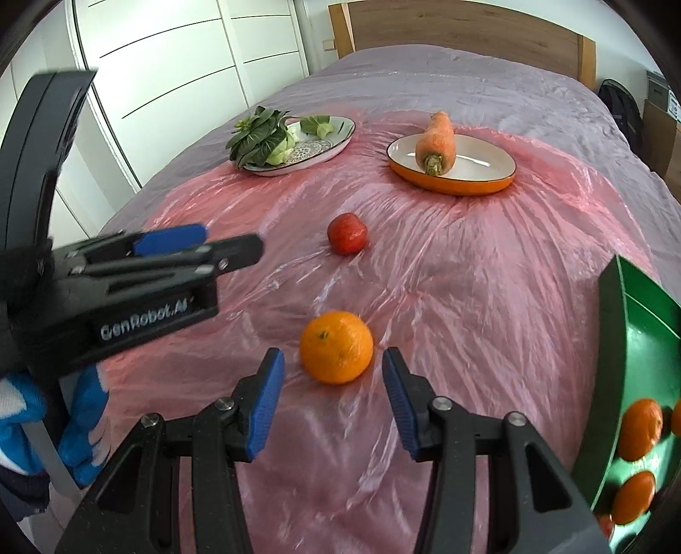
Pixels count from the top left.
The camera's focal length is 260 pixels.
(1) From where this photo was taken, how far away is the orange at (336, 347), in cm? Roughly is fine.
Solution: 14 cm
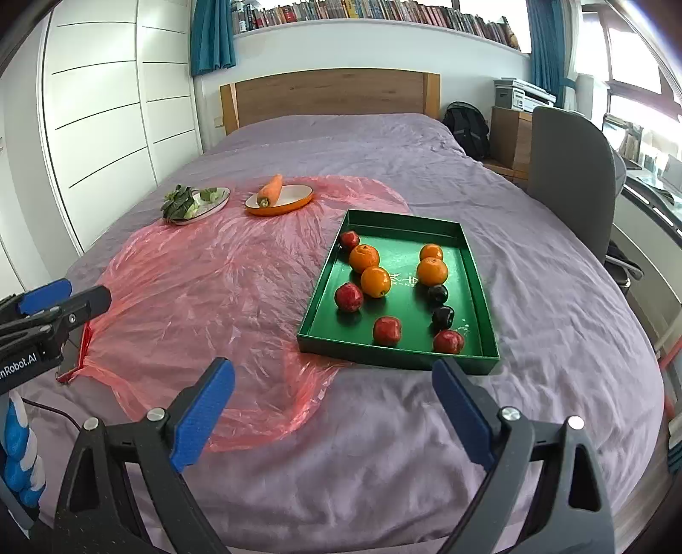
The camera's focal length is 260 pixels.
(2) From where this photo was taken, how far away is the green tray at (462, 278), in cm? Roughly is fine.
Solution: 37 cm
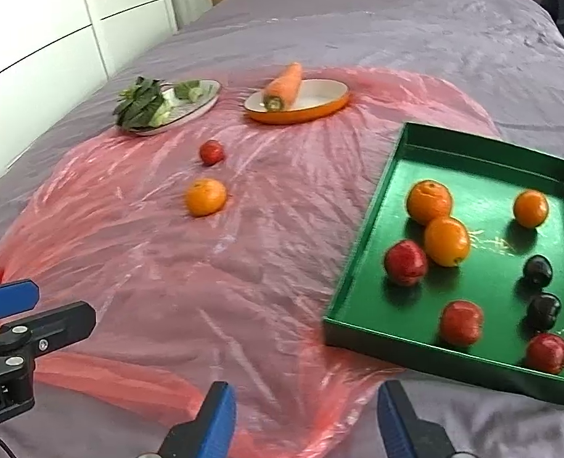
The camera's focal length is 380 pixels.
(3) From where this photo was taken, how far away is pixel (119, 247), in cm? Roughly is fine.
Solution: 39 cm
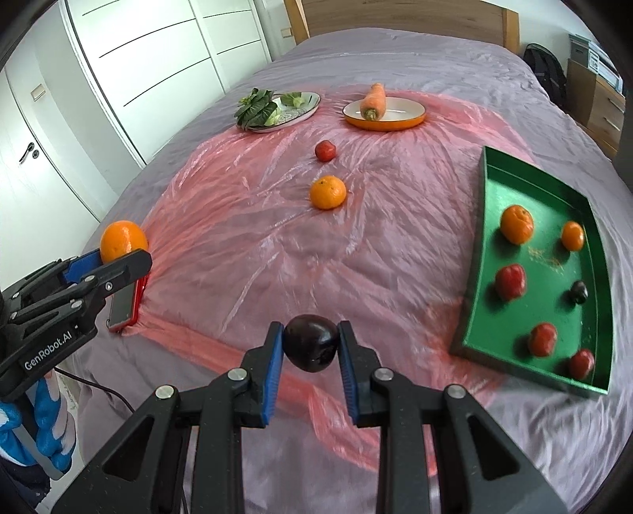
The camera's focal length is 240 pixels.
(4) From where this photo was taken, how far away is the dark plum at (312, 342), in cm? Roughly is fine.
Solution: 10 cm
